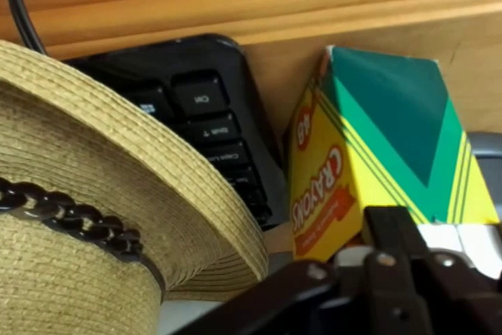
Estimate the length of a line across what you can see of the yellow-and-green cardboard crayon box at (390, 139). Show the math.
Real size ≈ 8.0 cm
Edge pixels: (289, 162), (461, 124)
Apparent size = √((461 - 289)² + (162 - 124)²) = 176 px
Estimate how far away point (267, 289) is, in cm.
11.3
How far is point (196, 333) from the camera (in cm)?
9.8
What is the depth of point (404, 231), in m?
0.146
